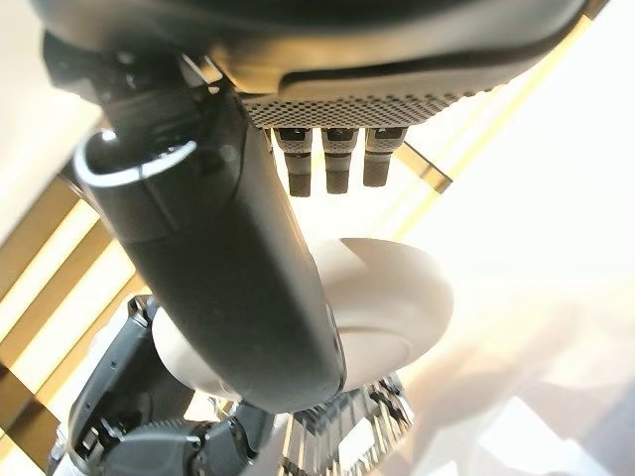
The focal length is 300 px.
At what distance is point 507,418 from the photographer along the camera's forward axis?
19.4cm

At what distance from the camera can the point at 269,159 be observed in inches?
2.40

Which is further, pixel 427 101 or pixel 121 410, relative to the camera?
pixel 121 410

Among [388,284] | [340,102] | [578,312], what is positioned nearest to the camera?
[340,102]

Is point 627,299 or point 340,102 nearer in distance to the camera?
point 340,102

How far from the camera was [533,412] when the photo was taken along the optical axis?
0.600ft

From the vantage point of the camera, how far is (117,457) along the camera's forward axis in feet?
0.504

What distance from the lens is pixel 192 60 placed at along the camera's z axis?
47 millimetres

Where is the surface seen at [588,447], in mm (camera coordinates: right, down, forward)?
(134, 99, 144)

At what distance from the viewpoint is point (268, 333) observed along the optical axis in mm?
70

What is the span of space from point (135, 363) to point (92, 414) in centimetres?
3.1

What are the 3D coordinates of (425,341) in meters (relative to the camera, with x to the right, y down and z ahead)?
(0.061, 0.053, 0.169)

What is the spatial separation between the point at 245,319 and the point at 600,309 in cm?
24.1

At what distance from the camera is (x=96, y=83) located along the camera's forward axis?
4.6cm

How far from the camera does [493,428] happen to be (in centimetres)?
19.8

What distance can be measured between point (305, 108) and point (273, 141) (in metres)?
0.069

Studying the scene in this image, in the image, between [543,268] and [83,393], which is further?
[543,268]

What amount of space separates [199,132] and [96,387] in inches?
6.98

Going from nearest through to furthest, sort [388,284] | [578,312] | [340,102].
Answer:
[340,102]
[388,284]
[578,312]

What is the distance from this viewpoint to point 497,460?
17.9 centimetres

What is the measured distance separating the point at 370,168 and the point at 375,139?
0.057ft

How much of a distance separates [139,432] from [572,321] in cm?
27.9

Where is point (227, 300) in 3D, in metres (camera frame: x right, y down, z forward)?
(-0.019, 0.011, 0.062)
